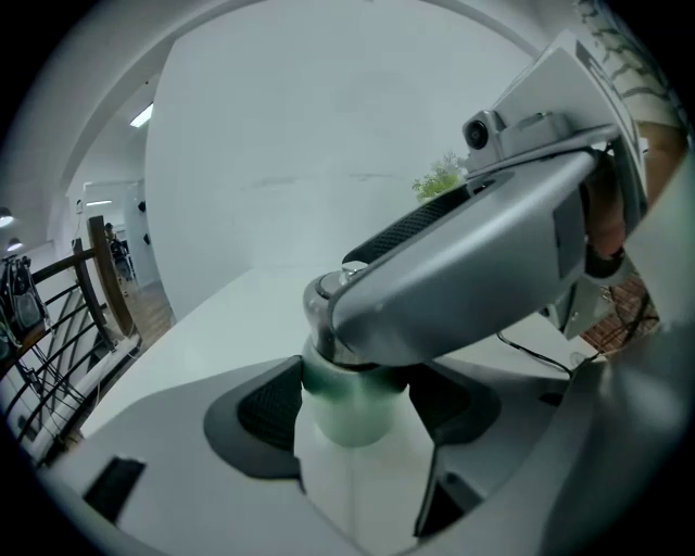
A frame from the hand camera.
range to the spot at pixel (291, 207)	0.484 metres
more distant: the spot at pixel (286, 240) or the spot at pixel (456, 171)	the spot at pixel (286, 240)
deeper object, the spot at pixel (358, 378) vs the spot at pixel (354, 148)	the spot at pixel (354, 148)
